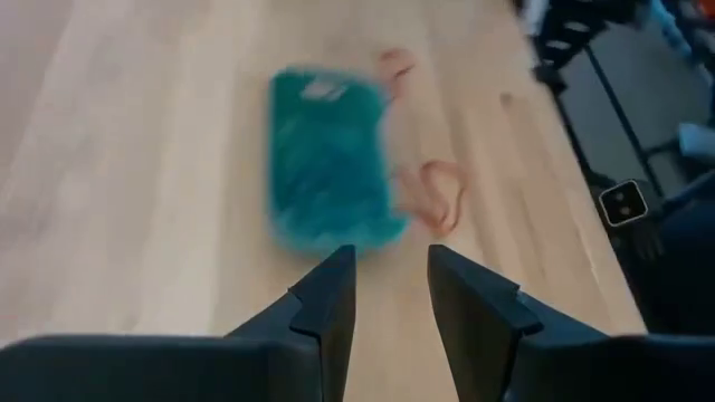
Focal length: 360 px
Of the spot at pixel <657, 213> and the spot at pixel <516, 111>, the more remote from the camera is the spot at pixel <516, 111>.
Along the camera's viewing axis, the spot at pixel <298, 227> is 25.2 centimeters out.
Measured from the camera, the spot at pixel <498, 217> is 37.5 centimeters away.
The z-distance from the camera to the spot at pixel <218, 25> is 36.1 centimeters.
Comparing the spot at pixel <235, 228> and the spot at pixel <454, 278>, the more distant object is the spot at pixel <235, 228>.
